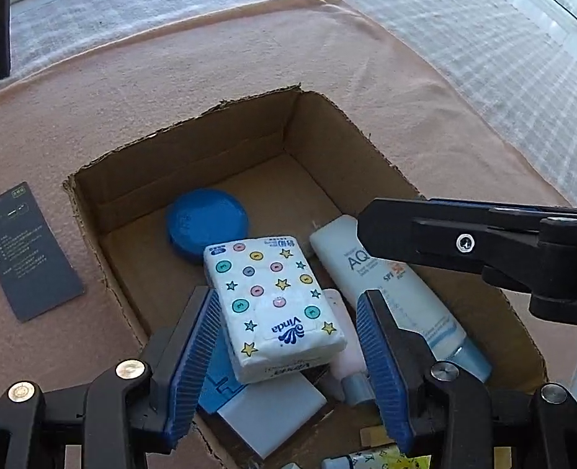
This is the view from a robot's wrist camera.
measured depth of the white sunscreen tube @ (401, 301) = 22.0 centimetres.
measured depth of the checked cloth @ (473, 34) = 54.8 centimetres.
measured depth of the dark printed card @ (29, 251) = 20.7 centimetres.
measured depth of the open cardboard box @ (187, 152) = 22.3 centimetres.
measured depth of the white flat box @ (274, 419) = 17.7 centimetres.
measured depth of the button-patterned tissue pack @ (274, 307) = 18.4 centimetres.
